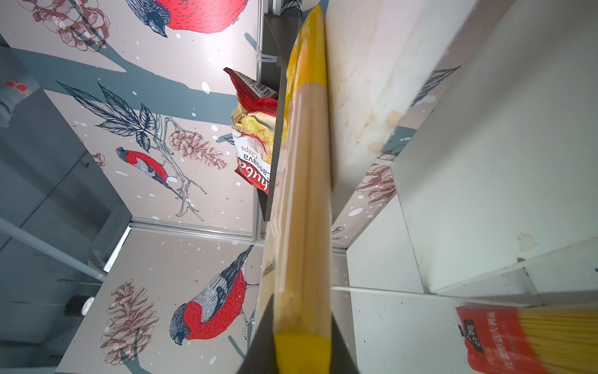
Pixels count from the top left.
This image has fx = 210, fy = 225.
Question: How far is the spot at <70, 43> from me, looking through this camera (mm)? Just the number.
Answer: 417

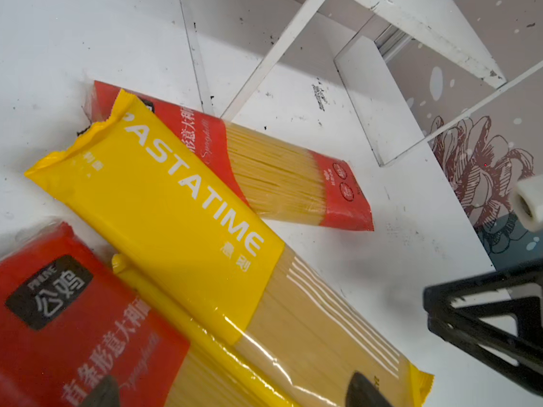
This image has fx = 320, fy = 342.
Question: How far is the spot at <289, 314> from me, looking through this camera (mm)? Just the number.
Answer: 214

